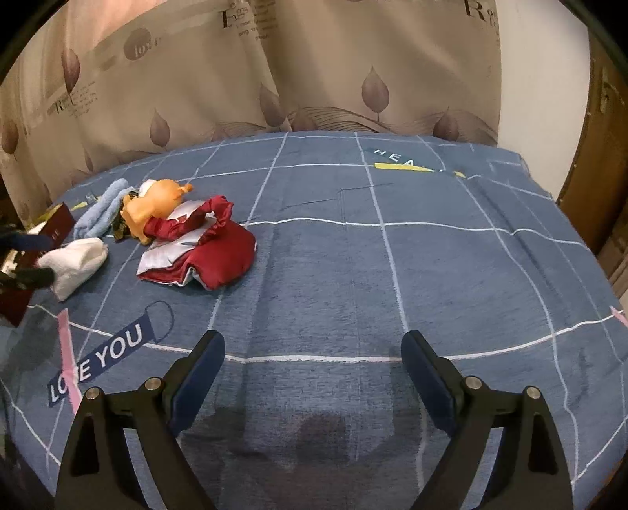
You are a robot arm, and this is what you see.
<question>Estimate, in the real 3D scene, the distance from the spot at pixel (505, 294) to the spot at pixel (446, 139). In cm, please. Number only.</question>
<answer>38.4</answer>
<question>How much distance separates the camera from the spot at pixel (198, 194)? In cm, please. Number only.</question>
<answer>26.2</answer>
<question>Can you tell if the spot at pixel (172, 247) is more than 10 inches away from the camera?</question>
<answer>no</answer>
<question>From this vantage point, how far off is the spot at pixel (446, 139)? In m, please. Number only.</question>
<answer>0.381</answer>
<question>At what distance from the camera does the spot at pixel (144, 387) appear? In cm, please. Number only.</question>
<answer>6.1</answer>
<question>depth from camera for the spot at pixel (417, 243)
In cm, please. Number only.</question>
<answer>18.3</answer>
